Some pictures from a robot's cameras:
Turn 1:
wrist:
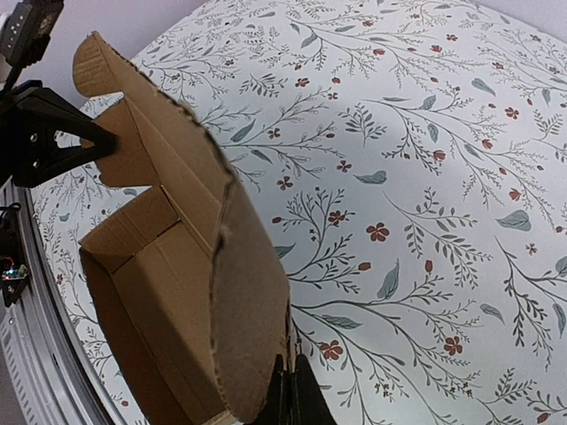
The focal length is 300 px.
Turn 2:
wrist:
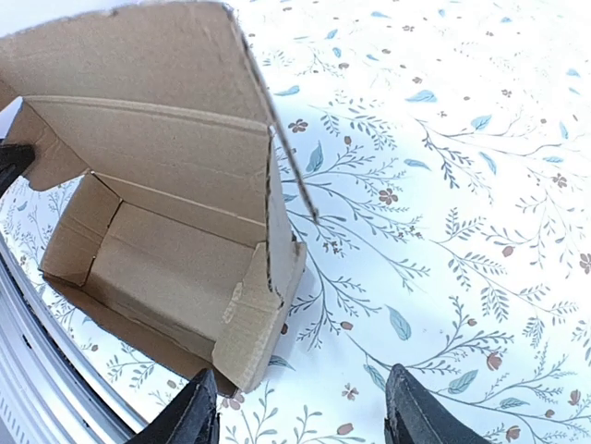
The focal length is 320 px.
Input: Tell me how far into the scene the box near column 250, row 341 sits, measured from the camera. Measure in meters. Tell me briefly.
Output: Somewhere near 0.157 m.
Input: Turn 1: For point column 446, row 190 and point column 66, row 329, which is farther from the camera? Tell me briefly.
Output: Point column 66, row 329 is deeper.
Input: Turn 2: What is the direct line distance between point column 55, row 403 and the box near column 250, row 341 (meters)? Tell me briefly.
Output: I get 0.238 m.
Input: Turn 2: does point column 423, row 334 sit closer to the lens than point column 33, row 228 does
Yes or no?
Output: Yes
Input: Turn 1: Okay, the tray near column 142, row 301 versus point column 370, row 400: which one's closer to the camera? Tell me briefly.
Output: Point column 370, row 400 is the nearer one.
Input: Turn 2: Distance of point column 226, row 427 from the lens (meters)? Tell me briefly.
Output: It's about 0.183 m away.
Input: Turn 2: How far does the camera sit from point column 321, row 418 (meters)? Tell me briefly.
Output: The camera is 0.177 m from point column 321, row 418.
